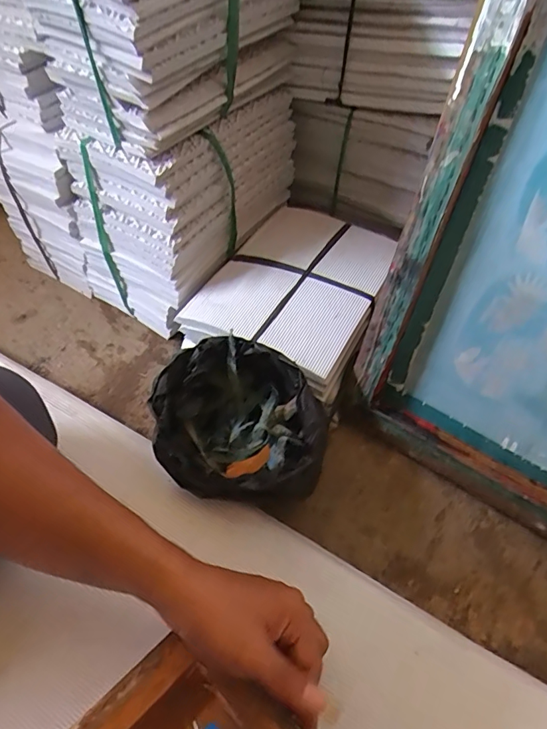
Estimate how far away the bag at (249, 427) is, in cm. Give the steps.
Edges: (153, 417), (327, 417)
Physical size ≈ 18.1 cm
Size in pixels = 327 - 153 = 174 px
Focal length ≈ 480 px
Depth = focal length × physical size / size in pixels = 480 × 18.1 / 174 = 49.9 cm
